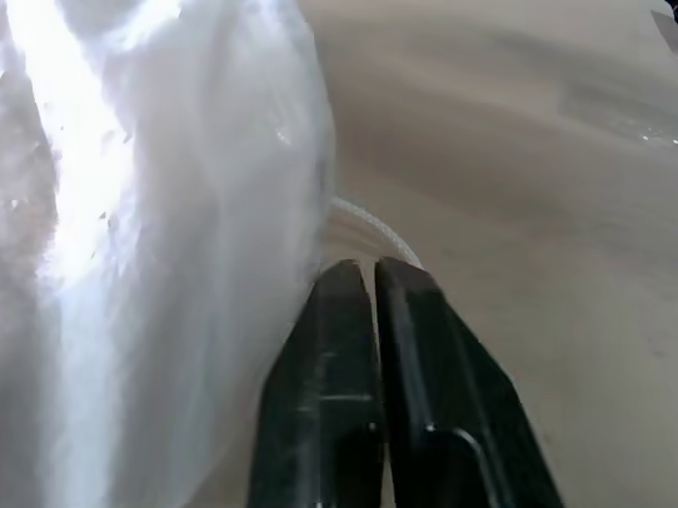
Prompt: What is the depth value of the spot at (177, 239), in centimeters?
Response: 6.7 centimetres

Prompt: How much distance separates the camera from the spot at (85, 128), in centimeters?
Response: 7.1 centimetres

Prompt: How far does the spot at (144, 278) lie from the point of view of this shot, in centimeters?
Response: 6.3 centimetres

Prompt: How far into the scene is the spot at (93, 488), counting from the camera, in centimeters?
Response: 6.1 centimetres

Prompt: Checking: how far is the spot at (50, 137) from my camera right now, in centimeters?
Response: 7.3 centimetres

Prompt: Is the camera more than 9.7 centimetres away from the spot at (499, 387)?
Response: no

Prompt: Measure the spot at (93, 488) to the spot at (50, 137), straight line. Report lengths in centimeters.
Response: 5.0 centimetres

